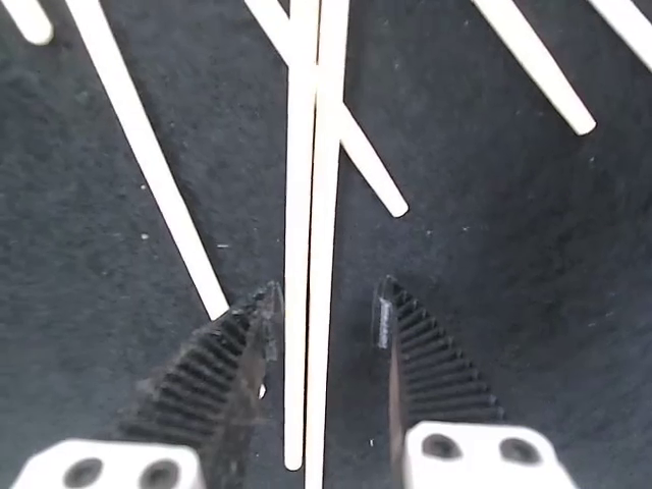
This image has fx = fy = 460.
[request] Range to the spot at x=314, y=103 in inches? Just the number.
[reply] 4.5
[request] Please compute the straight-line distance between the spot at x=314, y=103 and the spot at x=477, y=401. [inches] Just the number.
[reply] 3.1
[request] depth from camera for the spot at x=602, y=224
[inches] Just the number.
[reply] 5.4
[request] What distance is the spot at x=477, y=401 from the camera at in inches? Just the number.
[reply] 3.5
